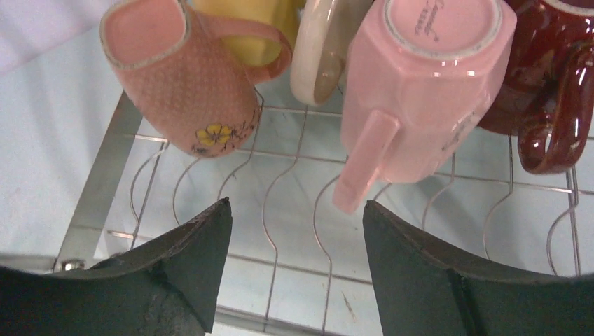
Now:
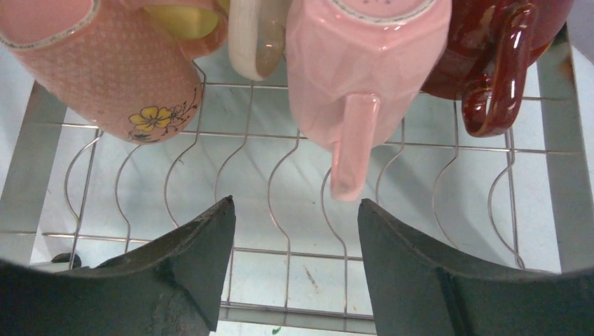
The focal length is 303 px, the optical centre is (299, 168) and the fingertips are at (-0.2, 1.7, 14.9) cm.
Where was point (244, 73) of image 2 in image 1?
[302, 99]
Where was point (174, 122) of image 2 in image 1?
[232, 140]
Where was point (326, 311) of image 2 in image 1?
out of view
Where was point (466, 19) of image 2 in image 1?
[525, 57]
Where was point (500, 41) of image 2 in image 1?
[563, 78]
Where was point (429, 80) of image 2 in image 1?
[485, 115]
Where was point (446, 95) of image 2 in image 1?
[501, 130]
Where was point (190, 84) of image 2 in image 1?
[251, 106]
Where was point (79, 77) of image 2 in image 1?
[163, 93]
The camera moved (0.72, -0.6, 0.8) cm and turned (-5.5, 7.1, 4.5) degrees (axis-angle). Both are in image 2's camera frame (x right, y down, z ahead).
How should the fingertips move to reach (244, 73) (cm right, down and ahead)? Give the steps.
Same point in image 1: (302, 99)
Lens distortion: small
Corrected for the turn = (302, 99) rotated by (5.5, -7.1, -4.5) degrees = (257, 68)
Parallax in x = 257 - 244 = 13 px
Pixels from centre = 257 - 299 = -42 px
Depth = (focal length * move right - pixels from centre * move ahead) / parallax = (303 * 0.72 - (-42) * 0.8) / 13 = (218.16 - (-33.6)) / 13 = 251.76 / 13 = 19.4 cm
Right of the camera = (x - centre x) * depth / focal length = (244 - 299) * 19.4 / 303 = -3.5 cm
Down from the camera = (y - centre y) * depth / focal length = (73 - 168) * 19.4 / 303 = -6.1 cm
Offset = (right, down, depth) - fingertips = (-3.5, -6.1, 19.4) - (-0.2, 1.7, 14.9) = (-3.3, -7.8, 4.5) cm
Would closing now pinch that exact spot? no
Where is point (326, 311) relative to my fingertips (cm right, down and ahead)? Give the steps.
Same point in image 1: out of view, so can't triangulate
Depth ~ 23.5 cm
Right of the camera = (x - centre x) * depth / focal length = (326 - 299) * 23.5 / 303 = 2.1 cm
Down from the camera = (y - centre y) * depth / focal length = (311 - 168) * 23.5 / 303 = 11.1 cm
Offset = (right, down, depth) - fingertips = (2.1, 11.1, 23.5) - (-0.2, 1.7, 14.9) = (2.3, 9.4, 8.6) cm
Would closing now pinch that exact spot? no
